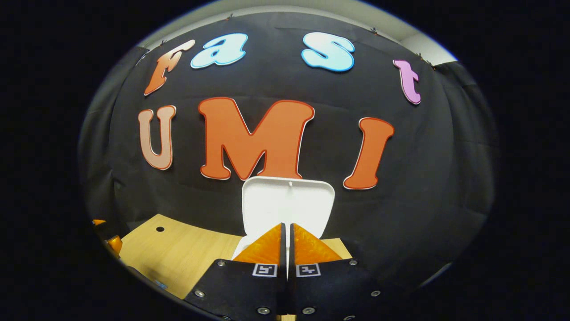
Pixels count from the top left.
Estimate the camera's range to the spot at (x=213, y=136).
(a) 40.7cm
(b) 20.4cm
a
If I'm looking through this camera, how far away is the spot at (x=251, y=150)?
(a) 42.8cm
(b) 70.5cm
a
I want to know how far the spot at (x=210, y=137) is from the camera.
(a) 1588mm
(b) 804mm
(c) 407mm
c
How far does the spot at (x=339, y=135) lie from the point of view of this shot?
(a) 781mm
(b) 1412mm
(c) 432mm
c
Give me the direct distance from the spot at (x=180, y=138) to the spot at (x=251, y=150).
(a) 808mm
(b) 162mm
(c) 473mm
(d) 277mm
d
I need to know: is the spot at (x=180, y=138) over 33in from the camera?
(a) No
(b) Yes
a
